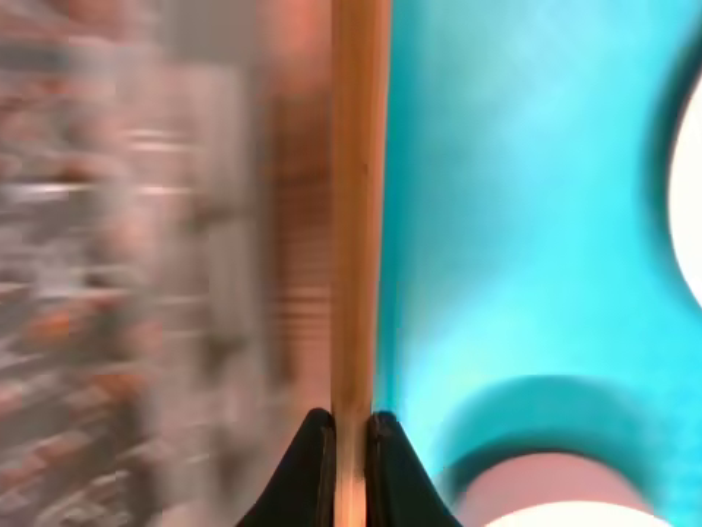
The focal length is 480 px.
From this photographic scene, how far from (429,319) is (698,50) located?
0.500ft

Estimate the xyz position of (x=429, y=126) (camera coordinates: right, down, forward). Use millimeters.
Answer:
(33, -57, 199)

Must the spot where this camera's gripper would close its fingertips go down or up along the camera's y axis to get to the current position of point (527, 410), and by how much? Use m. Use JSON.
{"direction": "down", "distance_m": 0.042}

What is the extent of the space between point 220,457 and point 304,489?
226mm

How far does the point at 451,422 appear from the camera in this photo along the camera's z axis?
252 mm

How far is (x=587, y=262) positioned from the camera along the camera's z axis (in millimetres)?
213

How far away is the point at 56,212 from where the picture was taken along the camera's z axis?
0.22 m

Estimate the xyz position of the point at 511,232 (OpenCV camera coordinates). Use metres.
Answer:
(0.071, -0.014, 0.212)

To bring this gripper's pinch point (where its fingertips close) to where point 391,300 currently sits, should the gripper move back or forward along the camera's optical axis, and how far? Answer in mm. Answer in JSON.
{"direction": "forward", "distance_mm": 134}

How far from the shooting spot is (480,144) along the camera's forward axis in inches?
7.84

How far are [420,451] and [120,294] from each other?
0.582 ft

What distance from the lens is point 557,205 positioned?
20.5cm

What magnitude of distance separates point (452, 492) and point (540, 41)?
23.2 cm

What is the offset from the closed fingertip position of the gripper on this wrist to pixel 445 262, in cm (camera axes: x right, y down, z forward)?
(4.4, -3.4, 12.5)

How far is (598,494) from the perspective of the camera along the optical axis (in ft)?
0.69

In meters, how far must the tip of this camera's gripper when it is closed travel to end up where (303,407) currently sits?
0.18

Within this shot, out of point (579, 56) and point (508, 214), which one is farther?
point (508, 214)

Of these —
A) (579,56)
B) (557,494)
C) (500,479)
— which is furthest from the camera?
(500,479)

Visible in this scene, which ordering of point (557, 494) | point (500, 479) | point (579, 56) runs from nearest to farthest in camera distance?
point (579, 56) → point (557, 494) → point (500, 479)

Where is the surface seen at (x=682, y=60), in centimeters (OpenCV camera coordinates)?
(12.6, -7.7, 17.9)

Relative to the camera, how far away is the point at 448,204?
0.688 ft

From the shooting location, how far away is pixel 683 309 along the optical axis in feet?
0.70

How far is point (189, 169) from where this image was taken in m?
0.20

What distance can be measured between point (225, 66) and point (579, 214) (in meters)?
0.16

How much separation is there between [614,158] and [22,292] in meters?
0.28

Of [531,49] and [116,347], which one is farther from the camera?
[116,347]

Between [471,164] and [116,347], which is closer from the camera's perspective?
[471,164]
